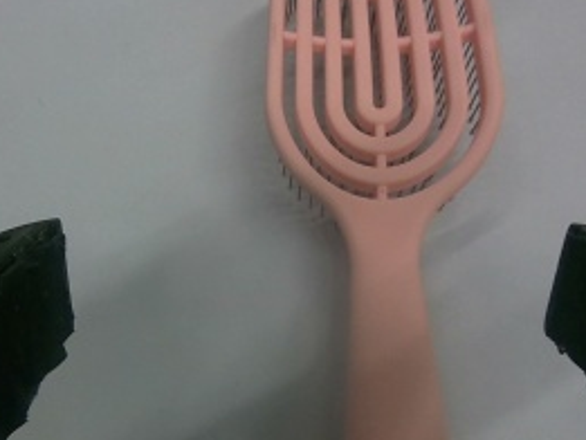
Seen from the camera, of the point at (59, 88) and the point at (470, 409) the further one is the point at (59, 88).
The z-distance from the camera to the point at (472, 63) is 15.7 centimetres.
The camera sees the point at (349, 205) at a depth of 14.9 centimetres.
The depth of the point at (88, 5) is 22.3 centimetres.
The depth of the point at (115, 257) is 17.3 centimetres.
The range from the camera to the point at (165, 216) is 17.8 centimetres.
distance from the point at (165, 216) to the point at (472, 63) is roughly 11.6 centimetres
